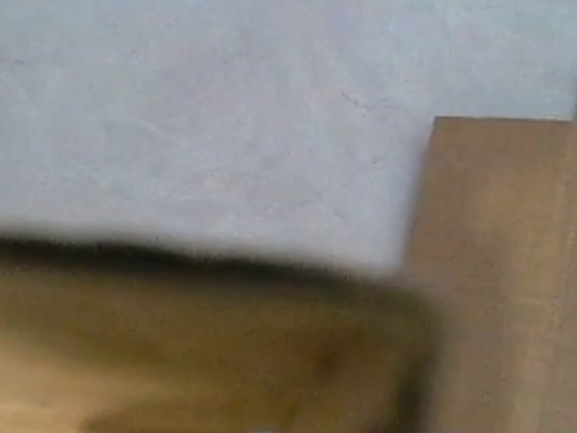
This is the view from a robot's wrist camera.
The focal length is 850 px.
Operator: Tell me if the spot at x=5, y=100 is farther away than the spot at x=526, y=330. (yes/no)
Robot: yes
Operator: How far are the spot at x=216, y=119 and the spot at x=356, y=31 from each other?
Robot: Roughly 5.2cm.
Operator: Tell me if the spot at x=65, y=29 is beyond 20cm from the camera. (yes/no)
Robot: yes
Operator: How far is the spot at x=57, y=119 from where the picture was taken?
Robot: Approximately 25.1cm.
